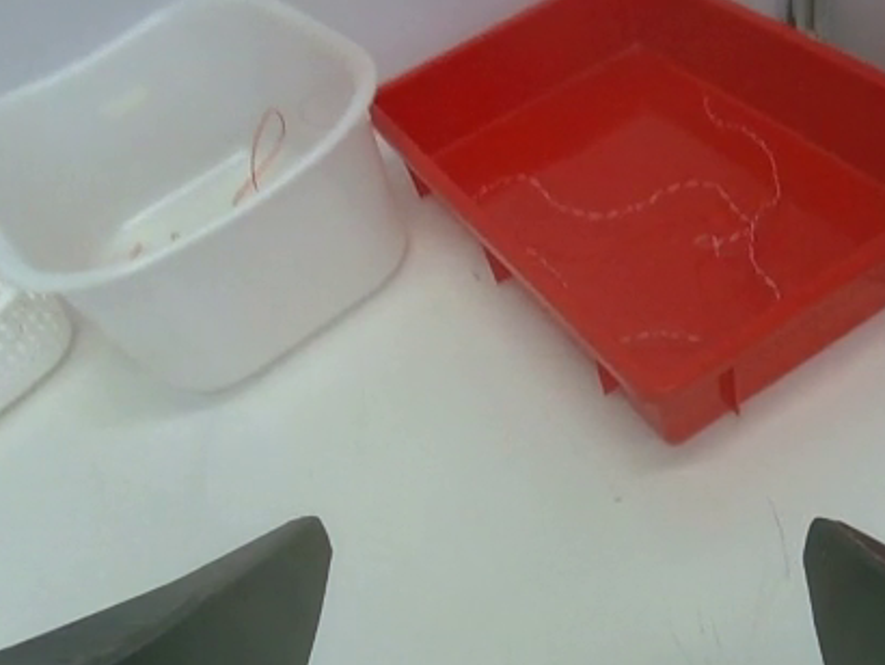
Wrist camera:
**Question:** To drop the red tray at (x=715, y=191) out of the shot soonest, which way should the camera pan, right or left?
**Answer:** left

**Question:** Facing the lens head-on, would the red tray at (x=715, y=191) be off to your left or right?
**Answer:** left

